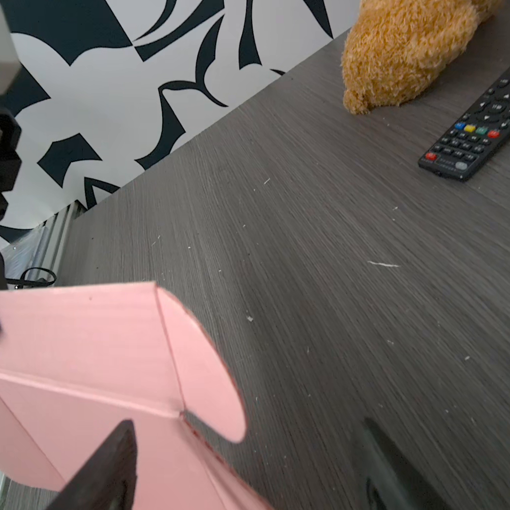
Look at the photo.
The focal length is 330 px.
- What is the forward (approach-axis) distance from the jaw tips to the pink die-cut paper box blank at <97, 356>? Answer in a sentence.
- Only counting the approach direction, the pink die-cut paper box blank at <97, 356> is forward of the fingertip plane by 3.7 centimetres.
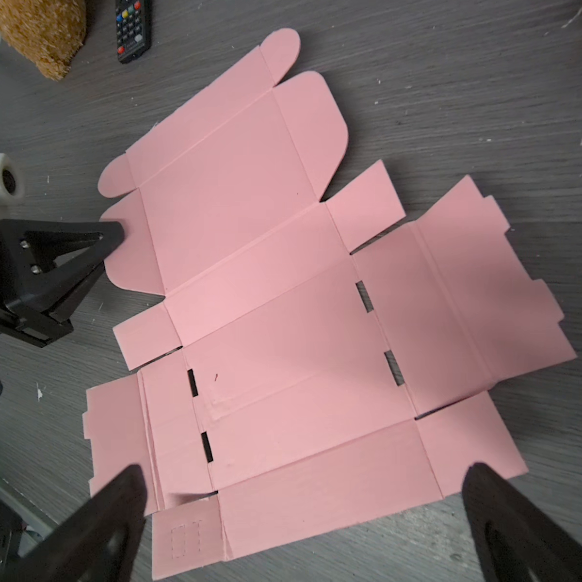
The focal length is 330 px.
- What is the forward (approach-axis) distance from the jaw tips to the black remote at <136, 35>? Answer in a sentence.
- Only counting the approach direction, the black remote at <136, 35> is forward of the fingertip plane by 36.7 centimetres.
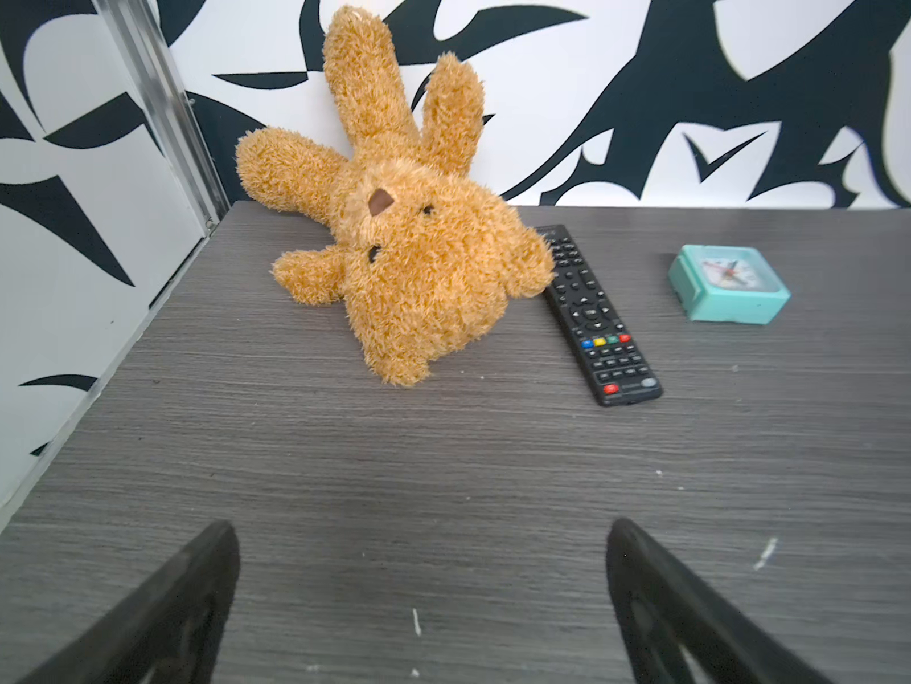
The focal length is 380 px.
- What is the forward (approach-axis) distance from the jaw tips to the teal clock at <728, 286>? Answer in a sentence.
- Only counting the approach direction, the teal clock at <728, 286> is forward of the fingertip plane by 21.6 centimetres.
